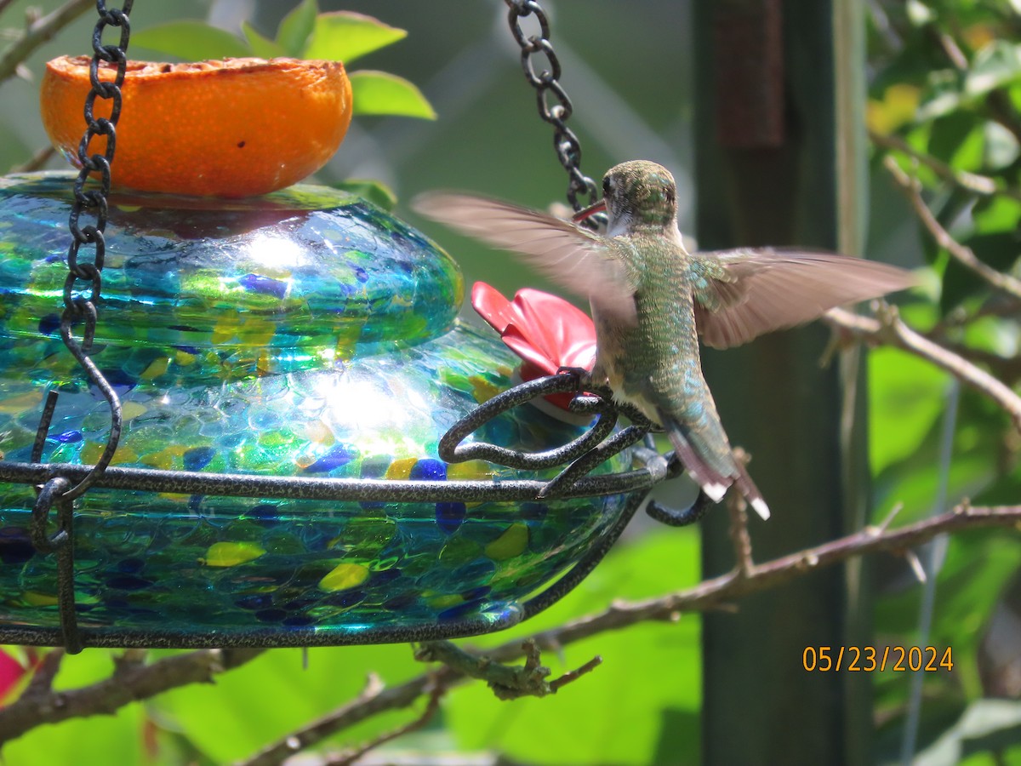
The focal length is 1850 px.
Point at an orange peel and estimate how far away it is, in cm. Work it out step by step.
Location: (205, 121)
Edges: (42, 121), (349, 123)
Span in the image = √((349 - 42)² + (123 - 121)²) = 307 px
Actual span ≈ 6.8 cm
Depth = focal length · actual span / span in the image = 1850 · 6.8 / 307 = 41.0 cm
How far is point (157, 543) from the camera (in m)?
0.36
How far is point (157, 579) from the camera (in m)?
0.37
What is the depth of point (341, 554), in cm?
37.1
